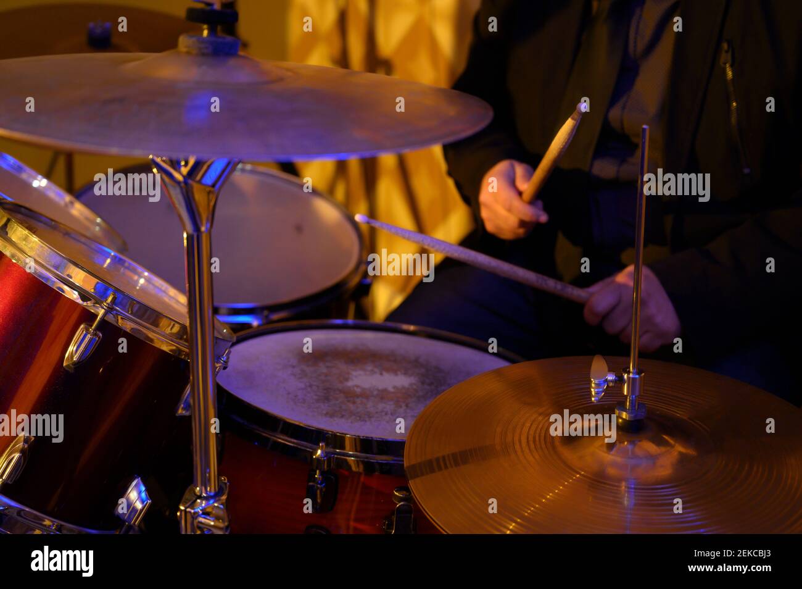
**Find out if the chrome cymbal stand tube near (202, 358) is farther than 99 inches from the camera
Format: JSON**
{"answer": false}

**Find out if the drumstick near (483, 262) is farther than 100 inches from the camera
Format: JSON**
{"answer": false}

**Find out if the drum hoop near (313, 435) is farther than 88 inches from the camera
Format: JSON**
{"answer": false}

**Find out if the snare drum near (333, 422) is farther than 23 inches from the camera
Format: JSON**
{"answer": true}

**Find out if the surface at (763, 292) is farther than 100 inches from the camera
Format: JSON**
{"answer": false}

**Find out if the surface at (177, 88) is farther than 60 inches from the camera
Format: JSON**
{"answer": false}

